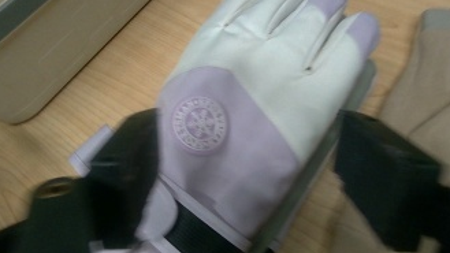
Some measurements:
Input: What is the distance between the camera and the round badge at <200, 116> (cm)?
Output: About 14.8 cm.
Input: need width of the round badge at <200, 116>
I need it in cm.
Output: About 2.6 cm.
